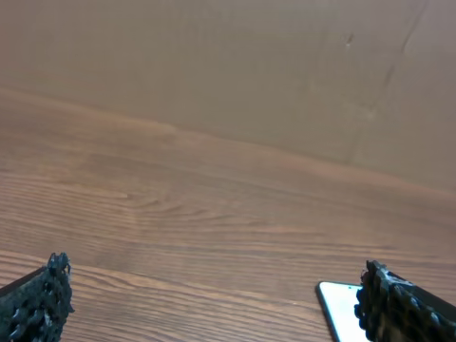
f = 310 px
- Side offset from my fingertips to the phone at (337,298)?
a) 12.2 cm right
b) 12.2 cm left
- a)
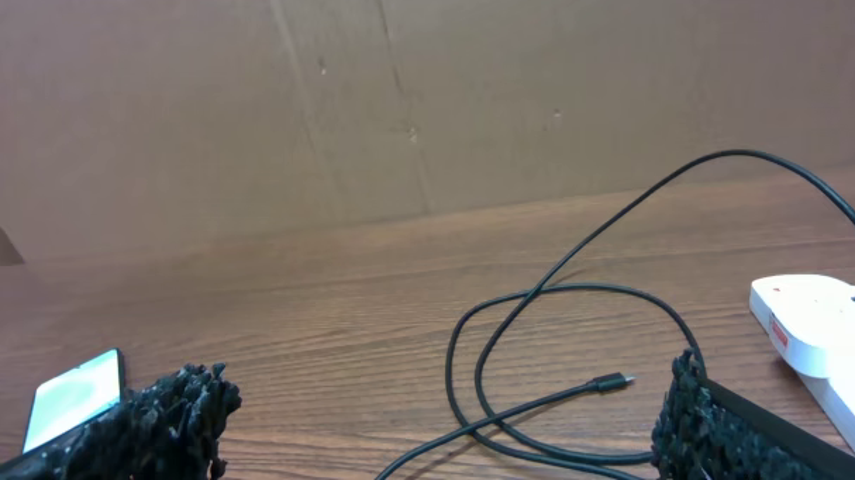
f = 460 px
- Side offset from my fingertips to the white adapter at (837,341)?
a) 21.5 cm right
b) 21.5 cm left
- a)
